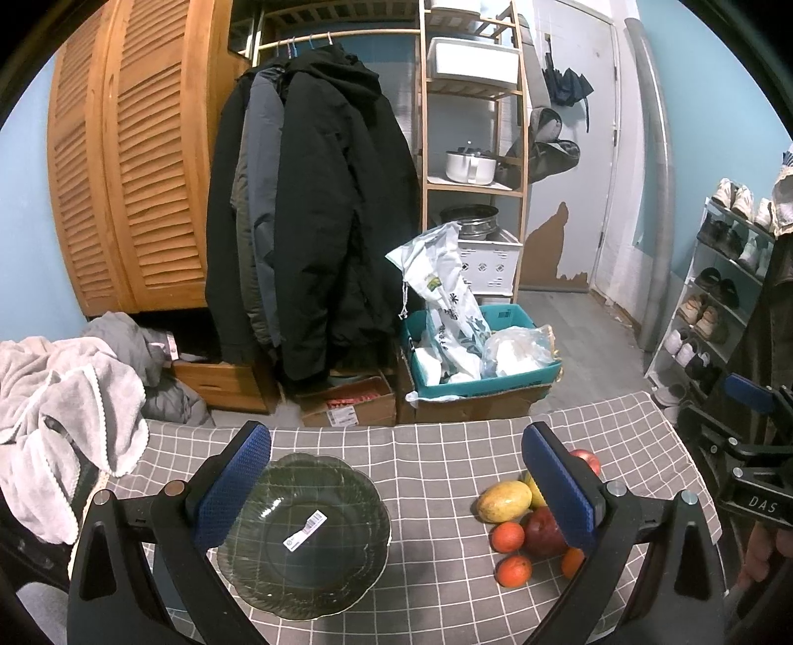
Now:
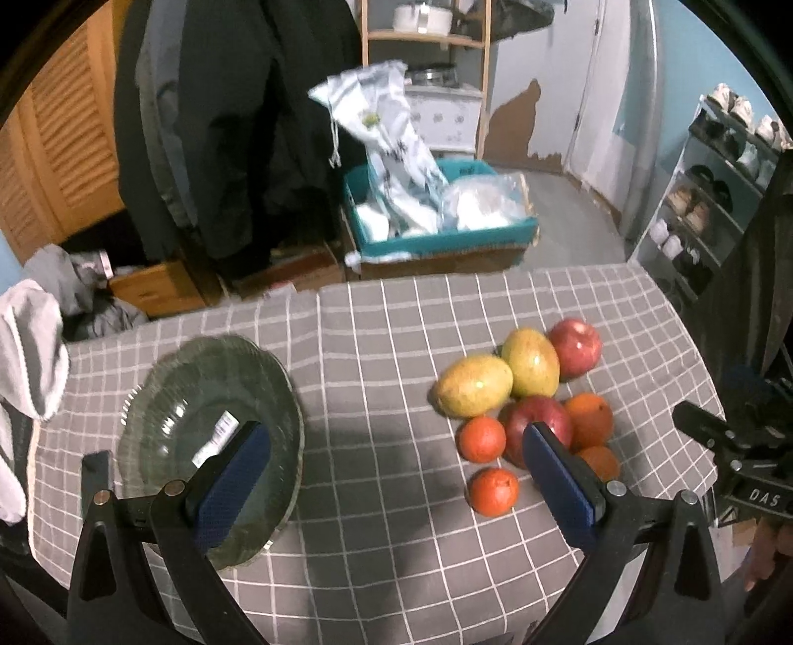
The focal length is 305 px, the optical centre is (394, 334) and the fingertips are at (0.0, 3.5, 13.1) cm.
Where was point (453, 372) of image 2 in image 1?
[490, 492]
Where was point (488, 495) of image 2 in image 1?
[509, 573]
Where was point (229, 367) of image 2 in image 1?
[320, 477]
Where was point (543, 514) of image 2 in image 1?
[549, 589]
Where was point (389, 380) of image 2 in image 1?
[444, 496]
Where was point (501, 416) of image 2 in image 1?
[522, 522]
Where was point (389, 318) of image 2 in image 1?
[445, 452]
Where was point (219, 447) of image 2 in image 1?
[308, 535]
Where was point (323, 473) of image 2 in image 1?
[397, 557]
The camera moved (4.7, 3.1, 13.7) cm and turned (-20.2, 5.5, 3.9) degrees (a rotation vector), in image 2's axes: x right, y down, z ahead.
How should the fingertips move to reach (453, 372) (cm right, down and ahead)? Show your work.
Same point in image 1: (490, 492)
Lens distortion: too large to triangulate
Depth by eye ≈ 27.3 cm
Right of the camera = (x - centre x) · depth / focal length = (453 - 394) · 27.3 / 305 = 5.3 cm
Down from the camera = (y - centre y) · depth / focal length = (372 - 334) · 27.3 / 305 = 3.4 cm
Offset = (right, down, depth) - fingertips = (5.3, 3.4, 27.3) - (0.0, 3.5, 13.1) = (5.3, -0.1, 14.2) cm
Between the fingers? no
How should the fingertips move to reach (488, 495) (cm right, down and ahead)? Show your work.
Same point in image 1: (509, 573)
Lens distortion: too large to triangulate
Depth by eye ≈ 22.3 cm
Right of the camera ≈ 7.9 cm
Down from the camera ≈ 13.6 cm
Offset = (right, down, depth) - fingertips = (7.9, 13.6, 22.3) - (0.0, 3.5, 13.1) = (7.9, 10.1, 9.2) cm
Between the fingers? no
